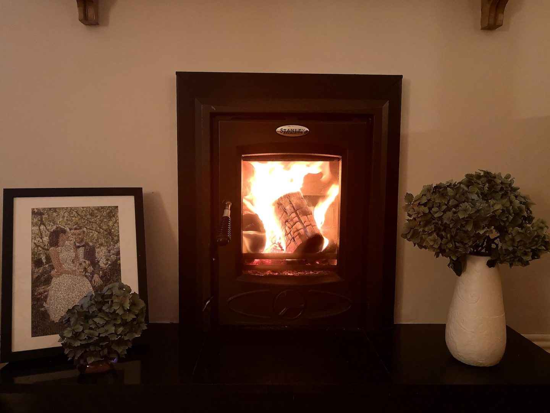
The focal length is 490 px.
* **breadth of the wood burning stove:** 0.6 m.
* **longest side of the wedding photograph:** 0.3 m.
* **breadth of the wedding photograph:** 0.2 m.
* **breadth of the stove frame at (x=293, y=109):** 0.6 m.
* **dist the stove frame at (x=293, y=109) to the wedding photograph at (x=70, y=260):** 0.7 m.
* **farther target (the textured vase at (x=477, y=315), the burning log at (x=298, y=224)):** The burning log.
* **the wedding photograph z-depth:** 1.2 m.
